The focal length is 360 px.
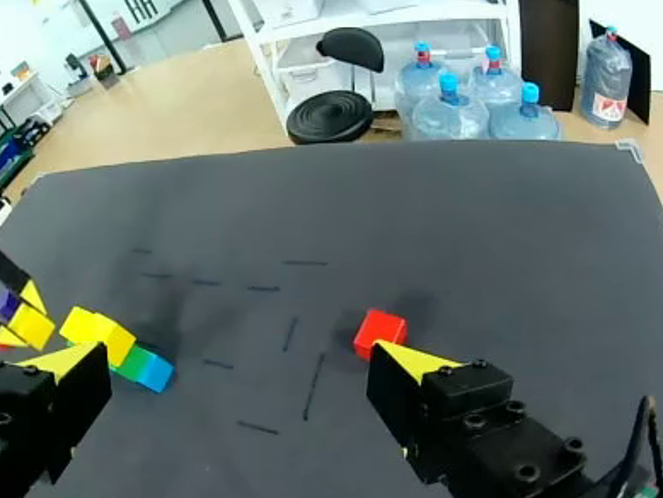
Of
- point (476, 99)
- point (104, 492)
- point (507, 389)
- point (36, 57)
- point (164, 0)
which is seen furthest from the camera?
point (36, 57)

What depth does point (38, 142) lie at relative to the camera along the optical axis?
2.90 meters

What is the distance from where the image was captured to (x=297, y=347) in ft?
0.98

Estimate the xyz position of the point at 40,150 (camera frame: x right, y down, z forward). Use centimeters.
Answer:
(-295.8, -99.2, 271.5)

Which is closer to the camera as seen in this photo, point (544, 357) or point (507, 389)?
point (507, 389)

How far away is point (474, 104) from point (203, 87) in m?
2.15

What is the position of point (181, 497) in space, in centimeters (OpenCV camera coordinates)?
(-10.7, 20.8, 22.5)

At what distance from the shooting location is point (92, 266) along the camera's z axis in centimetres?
41.5

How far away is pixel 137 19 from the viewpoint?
9.012 feet

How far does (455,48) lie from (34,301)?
1660 millimetres

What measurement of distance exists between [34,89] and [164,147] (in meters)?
2.92

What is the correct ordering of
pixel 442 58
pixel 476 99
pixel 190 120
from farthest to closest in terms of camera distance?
pixel 190 120 > pixel 442 58 > pixel 476 99

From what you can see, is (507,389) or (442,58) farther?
(442,58)

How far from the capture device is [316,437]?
248mm

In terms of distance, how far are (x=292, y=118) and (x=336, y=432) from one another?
113.2 cm

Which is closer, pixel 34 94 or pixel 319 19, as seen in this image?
pixel 319 19

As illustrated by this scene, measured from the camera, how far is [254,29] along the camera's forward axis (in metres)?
1.31

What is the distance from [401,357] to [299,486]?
19.4 centimetres

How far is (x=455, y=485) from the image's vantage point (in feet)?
0.20

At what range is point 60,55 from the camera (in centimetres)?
294.7

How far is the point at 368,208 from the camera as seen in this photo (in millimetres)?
376

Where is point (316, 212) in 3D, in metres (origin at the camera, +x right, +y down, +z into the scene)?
(-0.016, -0.040, 0.390)

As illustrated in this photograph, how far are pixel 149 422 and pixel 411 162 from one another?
1.263 feet
